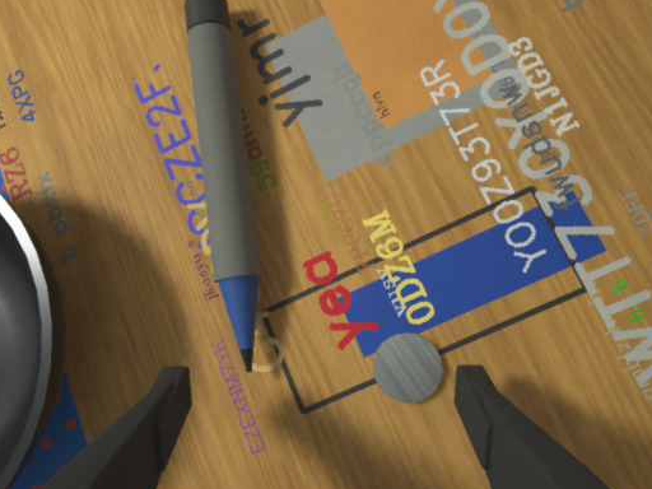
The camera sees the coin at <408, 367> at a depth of 5.9 inches.
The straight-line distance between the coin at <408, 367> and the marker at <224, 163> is 3.1 inches.
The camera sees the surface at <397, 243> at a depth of 6.1 inches.
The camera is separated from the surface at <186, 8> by 6.5 inches.
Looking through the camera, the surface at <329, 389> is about 6.1 inches away.
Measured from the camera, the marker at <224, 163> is 6.1 inches away.
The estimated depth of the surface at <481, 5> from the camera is 6.3 inches.
